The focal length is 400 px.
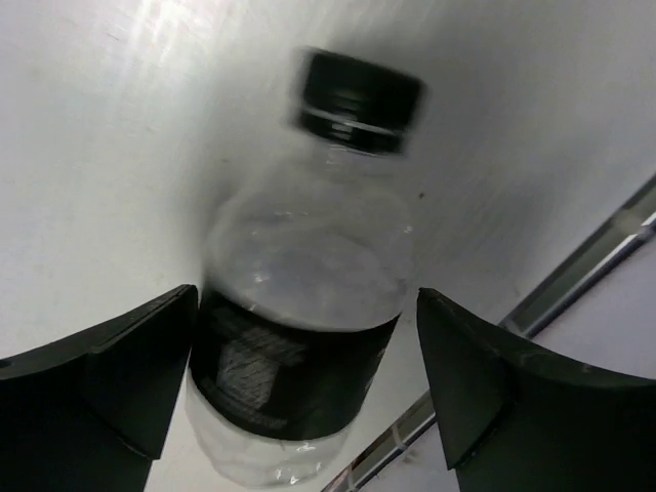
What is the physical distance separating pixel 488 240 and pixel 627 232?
0.170ft

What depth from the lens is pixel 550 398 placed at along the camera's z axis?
2.42 inches

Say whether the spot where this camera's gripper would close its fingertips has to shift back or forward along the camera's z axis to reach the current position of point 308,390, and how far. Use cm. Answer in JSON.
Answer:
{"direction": "back", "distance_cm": 3.6}

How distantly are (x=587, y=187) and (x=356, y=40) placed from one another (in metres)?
0.097

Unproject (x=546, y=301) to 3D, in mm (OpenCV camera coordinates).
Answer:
(96, 22, 169)

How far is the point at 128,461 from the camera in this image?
0.099 metres

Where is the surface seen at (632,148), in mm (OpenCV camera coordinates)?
(106, -34, 134)

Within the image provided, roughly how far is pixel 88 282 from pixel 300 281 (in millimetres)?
106

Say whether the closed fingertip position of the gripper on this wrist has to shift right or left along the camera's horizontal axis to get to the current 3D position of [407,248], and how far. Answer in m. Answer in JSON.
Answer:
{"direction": "right", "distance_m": 0.039}

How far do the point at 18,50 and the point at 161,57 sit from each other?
4.1 cm

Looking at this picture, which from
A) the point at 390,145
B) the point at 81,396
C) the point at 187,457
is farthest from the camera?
the point at 187,457

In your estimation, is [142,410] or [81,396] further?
[142,410]

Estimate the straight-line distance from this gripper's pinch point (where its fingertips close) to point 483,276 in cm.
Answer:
7.3

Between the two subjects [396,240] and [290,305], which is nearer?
[290,305]

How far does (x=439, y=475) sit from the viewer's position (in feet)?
0.775

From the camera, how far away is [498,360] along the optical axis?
0.265 ft

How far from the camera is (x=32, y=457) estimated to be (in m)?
0.068

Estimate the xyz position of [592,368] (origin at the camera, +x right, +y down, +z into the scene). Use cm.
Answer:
(5.2, 2.3, 7.6)

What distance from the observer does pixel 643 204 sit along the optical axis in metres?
0.146

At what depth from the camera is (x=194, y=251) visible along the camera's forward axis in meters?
0.156

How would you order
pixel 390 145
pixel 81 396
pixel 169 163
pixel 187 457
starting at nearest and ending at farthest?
pixel 81 396 → pixel 390 145 → pixel 169 163 → pixel 187 457

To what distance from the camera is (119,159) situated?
0.445 feet

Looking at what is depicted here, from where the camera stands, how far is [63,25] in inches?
4.49

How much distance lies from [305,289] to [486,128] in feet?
0.263

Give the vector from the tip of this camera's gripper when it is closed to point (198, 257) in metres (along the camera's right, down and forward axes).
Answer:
(-0.042, -0.014, 0.008)

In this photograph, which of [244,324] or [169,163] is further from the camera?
[169,163]

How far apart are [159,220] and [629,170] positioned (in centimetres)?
16.9
